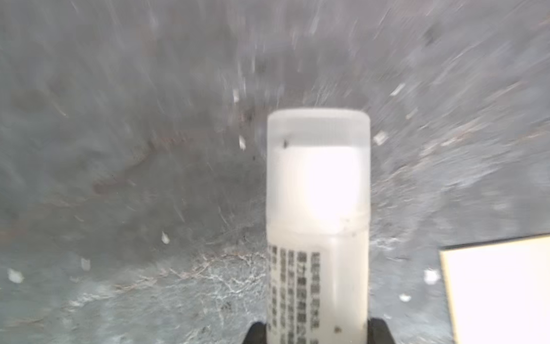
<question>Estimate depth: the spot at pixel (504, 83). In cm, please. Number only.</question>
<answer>16.8</answer>
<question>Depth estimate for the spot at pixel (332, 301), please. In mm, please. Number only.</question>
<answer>72</answer>
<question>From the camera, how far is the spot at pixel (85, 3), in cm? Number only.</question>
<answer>20.1</answer>
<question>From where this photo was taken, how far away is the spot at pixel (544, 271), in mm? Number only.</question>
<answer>155</answer>
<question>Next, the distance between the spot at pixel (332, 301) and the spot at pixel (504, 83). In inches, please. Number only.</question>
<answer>6.4</answer>
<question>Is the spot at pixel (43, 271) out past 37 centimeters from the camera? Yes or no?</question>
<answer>No</answer>
